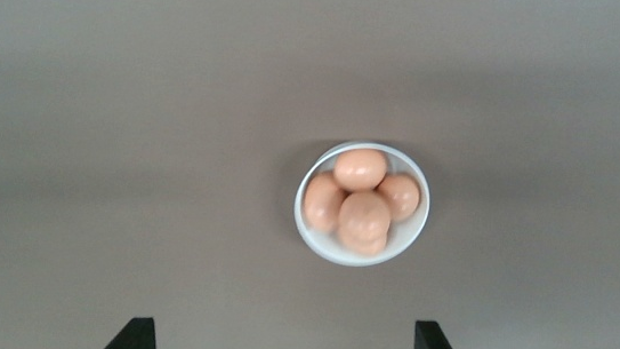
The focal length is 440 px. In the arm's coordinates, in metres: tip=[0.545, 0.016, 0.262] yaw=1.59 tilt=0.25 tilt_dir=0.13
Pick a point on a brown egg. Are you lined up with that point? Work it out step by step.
Brown egg: pixel (359, 169)
Going straight down, the gripper lands at: (294, 130)
Error right in the picture: about 0.055 m
Error up in the picture: about -0.021 m
Picture right, in the arm's axes = (cos(yaw), sin(yaw)) = (cos(1.59), sin(1.59)) = (-0.019, 1.000)
Picture up, in the arm's axes = (-sin(yaw), cos(yaw)) = (-1.000, -0.019)
Move = error right * picture right + error up * picture up = 0.055 * (-0.019, 1.000) + (-0.021) * (-1.000, -0.019) = (0.020, 0.055) m
New position = tip + move = (0.545, 0.016) + (0.020, 0.055) = (0.565, 0.071) m
Length of the move = sqrt(0.020^2 + 0.055^2) = 0.059 m
Lined up (within 0.02 m)? 0.059 >= 0.02, so no
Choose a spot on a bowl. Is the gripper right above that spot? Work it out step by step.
Bowl: pixel (402, 232)
Going straight down, the gripper lands at: (294, 130)
Error right in the picture: about 0.097 m
Error up in the picture: about -0.087 m
Picture right, in the arm's axes = (cos(yaw), sin(yaw)) = (cos(1.59), sin(1.59)) = (-0.019, 1.000)
Picture up, in the arm's axes = (-sin(yaw), cos(yaw)) = (-1.000, -0.019)
Move = error right * picture right + error up * picture up = 0.097 * (-0.019, 1.000) + (-0.087) * (-1.000, -0.019) = (0.085, 0.099) m
New position = tip + move = (0.545, 0.016) + (0.085, 0.099) = (0.630, 0.115) m
Length of the move = sqrt(0.085^2 + 0.099^2) = 0.130 m
Lined up (within 0.02 m)? 0.130 >= 0.02, so no
